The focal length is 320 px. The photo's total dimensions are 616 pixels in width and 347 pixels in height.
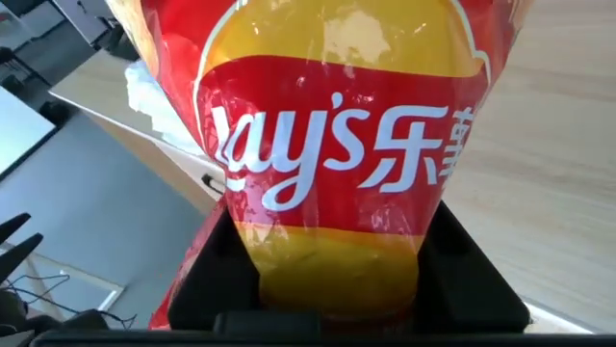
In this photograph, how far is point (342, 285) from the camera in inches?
2.88

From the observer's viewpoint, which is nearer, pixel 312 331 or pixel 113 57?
pixel 312 331

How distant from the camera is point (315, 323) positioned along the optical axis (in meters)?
0.06

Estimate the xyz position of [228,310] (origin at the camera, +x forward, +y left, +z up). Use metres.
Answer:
(0.067, 0.017, -0.029)

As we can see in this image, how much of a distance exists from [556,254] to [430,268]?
258 mm

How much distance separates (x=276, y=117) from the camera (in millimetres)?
61

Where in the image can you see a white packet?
(153, 92)

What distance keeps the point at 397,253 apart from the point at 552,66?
42.1cm

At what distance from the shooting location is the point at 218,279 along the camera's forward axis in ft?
0.24

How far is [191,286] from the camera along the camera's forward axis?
7.2cm

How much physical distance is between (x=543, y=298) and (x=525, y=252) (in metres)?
0.04

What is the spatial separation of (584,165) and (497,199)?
0.08 m

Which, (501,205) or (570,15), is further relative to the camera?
(570,15)

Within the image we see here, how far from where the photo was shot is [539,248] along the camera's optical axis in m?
0.27

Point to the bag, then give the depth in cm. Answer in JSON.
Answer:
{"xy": [336, 145], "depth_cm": 6.3}

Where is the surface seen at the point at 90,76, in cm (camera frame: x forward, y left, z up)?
(94.8, 66.3, 29.8)

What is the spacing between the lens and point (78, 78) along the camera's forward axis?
98.7 cm

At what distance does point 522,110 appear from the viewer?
349mm

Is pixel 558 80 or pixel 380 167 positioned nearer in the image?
pixel 380 167
